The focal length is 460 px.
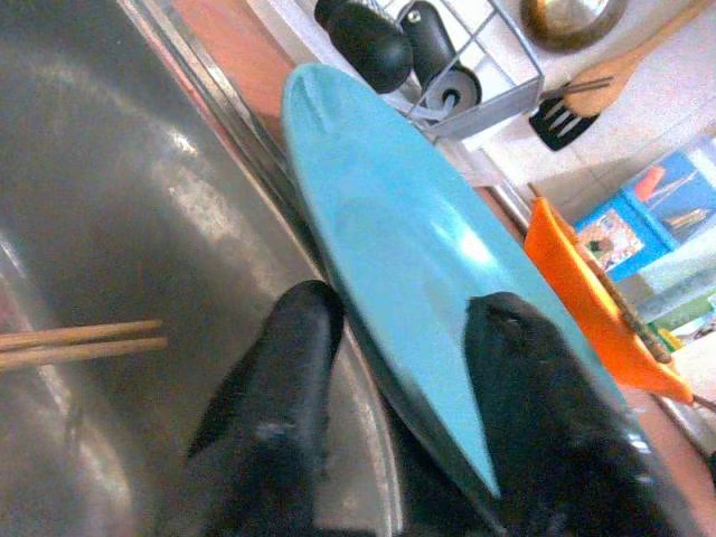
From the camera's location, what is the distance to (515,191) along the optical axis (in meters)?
0.725

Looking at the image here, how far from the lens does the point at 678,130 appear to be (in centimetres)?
62.7

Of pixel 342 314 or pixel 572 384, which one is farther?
pixel 342 314

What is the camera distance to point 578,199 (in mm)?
707

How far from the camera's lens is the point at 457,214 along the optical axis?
26.3 cm

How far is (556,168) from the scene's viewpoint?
0.710 metres

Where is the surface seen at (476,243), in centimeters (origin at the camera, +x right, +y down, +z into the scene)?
(6.7, -1.5, 26.6)

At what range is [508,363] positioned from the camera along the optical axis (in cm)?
7.8

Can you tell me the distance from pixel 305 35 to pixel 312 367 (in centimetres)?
30.3

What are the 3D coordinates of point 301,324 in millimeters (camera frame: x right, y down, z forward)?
(-10, 10, 78)

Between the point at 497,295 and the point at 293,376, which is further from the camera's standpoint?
the point at 497,295

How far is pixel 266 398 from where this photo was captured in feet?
0.208

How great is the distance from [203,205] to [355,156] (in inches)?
3.01

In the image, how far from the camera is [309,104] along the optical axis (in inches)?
6.65

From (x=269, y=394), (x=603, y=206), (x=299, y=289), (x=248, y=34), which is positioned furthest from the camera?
(x=603, y=206)

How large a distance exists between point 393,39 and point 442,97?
17.0cm

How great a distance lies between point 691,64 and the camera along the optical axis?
1.975 feet

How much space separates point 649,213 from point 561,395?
2.015 feet

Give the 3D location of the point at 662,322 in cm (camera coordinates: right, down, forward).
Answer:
(45.6, 8.0, 68.0)

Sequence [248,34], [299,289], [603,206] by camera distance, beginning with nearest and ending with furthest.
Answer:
[299,289] → [248,34] → [603,206]

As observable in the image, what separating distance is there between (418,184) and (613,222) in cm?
45.1

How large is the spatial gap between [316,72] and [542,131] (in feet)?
2.048

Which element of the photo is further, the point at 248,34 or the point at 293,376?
the point at 248,34
